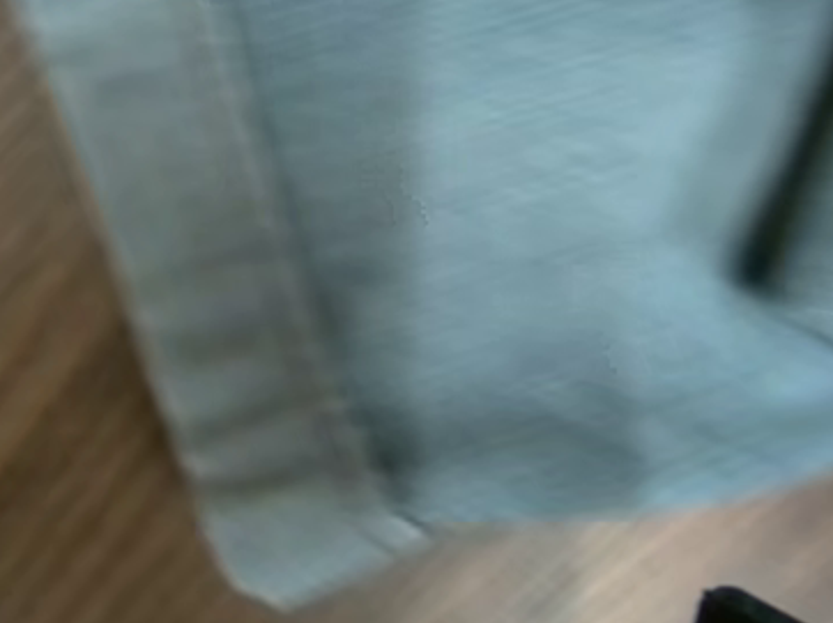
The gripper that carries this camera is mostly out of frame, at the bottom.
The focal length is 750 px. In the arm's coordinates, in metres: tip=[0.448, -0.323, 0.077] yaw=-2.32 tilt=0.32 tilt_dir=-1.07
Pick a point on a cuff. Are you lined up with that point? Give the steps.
Cuff: at (272, 440)
Where the gripper would land: (306, 441)
Gap right in the picture ~ -0.008 m
Gap up in the picture ~ 0.000 m
Picture right, in the arm's axes = (cos(yaw), sin(yaw)) = (cos(-2.32), sin(-2.32)) = (-0.681, -0.732)
Picture up, in the arm's axes = (-sin(yaw), cos(yaw)) = (0.732, -0.681)
Move = gap right * picture right + gap up * picture up = -0.008 * (-0.681, -0.732) + 0.000 * (0.732, -0.681) = (0.005, 0.006) m
New position = tip + move = (0.448, -0.323) + (0.005, 0.006) = (0.453, -0.317) m
Distance to move = sqrt(0.005**2 + 0.006**2) = 0.008 m
Lined up (within 0.02 m)? 0.008 < 0.02, so yes
